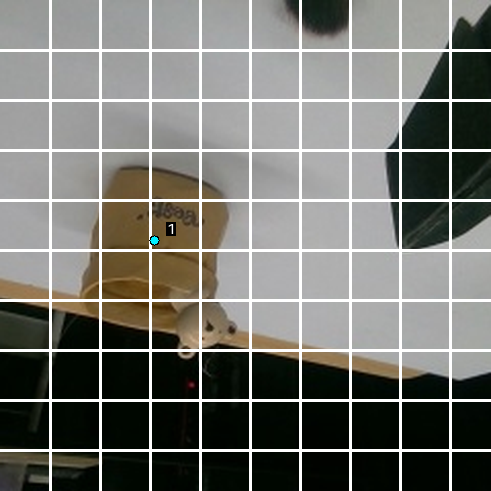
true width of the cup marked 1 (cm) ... 7.2
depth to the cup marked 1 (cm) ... 23.9
